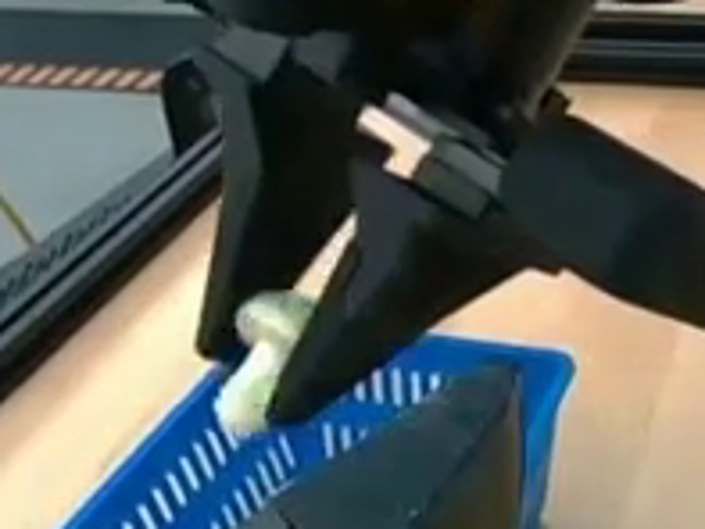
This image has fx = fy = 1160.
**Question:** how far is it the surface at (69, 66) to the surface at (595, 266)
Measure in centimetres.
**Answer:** It comes to 316.2 centimetres.

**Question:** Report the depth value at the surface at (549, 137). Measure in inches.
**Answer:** 9.3 inches from the camera.

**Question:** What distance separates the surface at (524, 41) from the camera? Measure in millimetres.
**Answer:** It's 260 millimetres away.

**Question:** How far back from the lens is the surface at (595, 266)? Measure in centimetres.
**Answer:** Depth: 22.0 centimetres.

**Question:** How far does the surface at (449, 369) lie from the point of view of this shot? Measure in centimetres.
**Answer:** Its depth is about 38.2 centimetres.

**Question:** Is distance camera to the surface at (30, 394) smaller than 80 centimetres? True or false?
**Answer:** True

